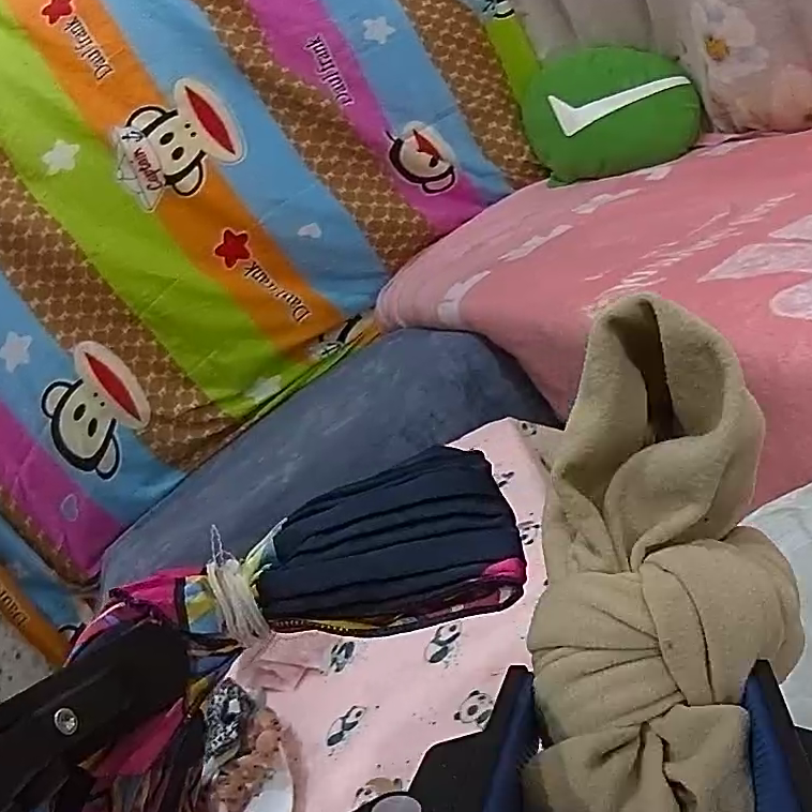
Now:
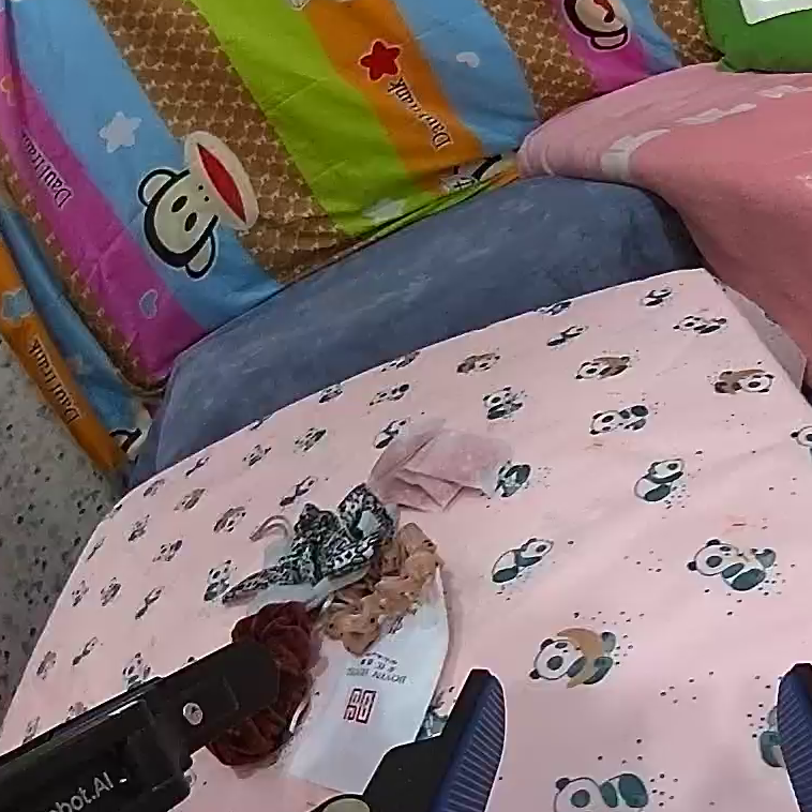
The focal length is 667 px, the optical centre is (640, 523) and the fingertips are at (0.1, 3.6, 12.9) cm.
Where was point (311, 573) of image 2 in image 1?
[203, 753]
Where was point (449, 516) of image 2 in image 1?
[298, 694]
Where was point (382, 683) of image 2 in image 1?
out of view
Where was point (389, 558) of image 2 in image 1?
[250, 737]
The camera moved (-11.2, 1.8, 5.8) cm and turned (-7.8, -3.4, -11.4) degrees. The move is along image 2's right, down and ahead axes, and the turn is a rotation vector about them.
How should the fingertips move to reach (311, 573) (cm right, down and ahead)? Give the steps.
Same point in image 1: (203, 753)
Lens distortion: too large to triangulate
Estimated depth ≈ 32.8 cm
Right of the camera ≈ -17.8 cm
Down from the camera ≈ 2.7 cm
Offset = (right, down, depth) - fingertips = (-17.8, 2.7, 32.8) - (0.1, 3.6, 12.9) = (-17.9, -0.9, 19.9) cm
Between the fingers? no
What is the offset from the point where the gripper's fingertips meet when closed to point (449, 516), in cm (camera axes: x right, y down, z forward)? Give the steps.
Same point in image 1: (298, 694)
Lens distortion: too large to triangulate
Estimated depth ≈ 36.0 cm
Right of the camera ≈ -10.7 cm
Down from the camera ≈ -0.3 cm
Offset = (right, down, depth) - fingertips = (-10.7, -0.3, 36.0) - (0.1, 3.6, 12.9) = (-10.8, -3.9, 23.1) cm
Between the fingers? no
